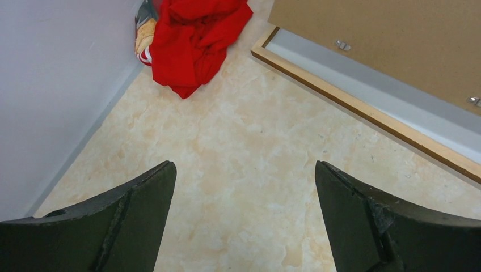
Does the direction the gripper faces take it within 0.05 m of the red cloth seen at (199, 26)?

no

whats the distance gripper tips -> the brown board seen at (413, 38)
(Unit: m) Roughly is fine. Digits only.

0.28

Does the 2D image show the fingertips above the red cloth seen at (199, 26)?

no

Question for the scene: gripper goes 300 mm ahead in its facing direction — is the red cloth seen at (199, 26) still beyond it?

yes

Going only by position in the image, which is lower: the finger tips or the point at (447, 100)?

the finger tips

